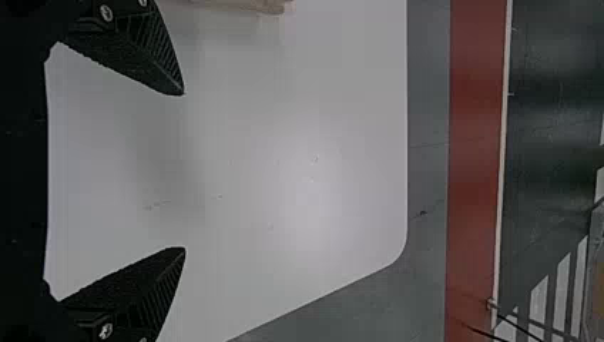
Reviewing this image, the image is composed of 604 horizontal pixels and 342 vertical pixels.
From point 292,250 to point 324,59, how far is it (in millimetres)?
203

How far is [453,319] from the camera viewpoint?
7.606ft

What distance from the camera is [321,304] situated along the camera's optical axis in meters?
1.466

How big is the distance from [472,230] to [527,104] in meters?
1.417

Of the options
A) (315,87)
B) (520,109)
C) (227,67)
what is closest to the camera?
(227,67)

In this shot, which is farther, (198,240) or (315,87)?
(315,87)

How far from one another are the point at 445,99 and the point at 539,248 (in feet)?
8.770

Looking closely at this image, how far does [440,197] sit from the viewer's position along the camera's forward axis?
2.030 metres

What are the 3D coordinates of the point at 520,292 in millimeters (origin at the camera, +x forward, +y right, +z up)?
(3209, 2242, -1290)

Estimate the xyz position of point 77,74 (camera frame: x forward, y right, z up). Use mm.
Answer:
(202, -151, 63)

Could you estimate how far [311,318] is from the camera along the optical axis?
4.711ft

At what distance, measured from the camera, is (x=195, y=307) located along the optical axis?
26.7 cm

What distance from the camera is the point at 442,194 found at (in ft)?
6.675

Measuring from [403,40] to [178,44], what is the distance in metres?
0.285

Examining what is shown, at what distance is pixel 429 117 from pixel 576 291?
488.8cm

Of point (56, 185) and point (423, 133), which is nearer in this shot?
point (56, 185)

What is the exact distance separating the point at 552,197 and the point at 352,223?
169.01 inches

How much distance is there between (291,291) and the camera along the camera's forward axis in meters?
0.329

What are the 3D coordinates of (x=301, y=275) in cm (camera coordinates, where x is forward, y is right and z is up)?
(33.5, -0.6, -11.5)

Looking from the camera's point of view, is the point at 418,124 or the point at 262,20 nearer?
the point at 262,20

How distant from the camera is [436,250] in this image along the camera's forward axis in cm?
206.1

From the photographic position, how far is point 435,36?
1.821m

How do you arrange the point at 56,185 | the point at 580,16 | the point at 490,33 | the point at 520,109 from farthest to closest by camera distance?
the point at 580,16
the point at 520,109
the point at 490,33
the point at 56,185
